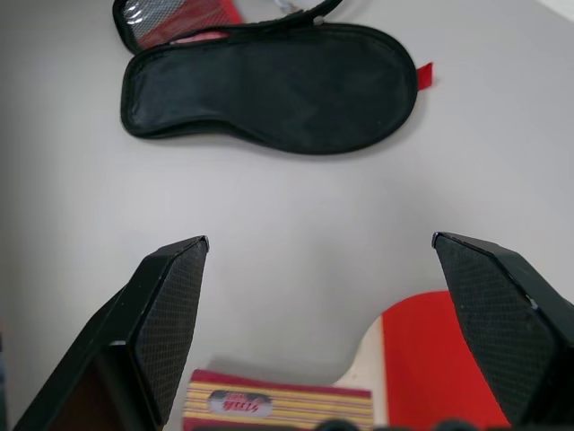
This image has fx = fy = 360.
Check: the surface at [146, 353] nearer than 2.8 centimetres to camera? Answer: No.
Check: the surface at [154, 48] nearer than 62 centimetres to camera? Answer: Yes.
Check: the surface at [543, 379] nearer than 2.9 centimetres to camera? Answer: No.
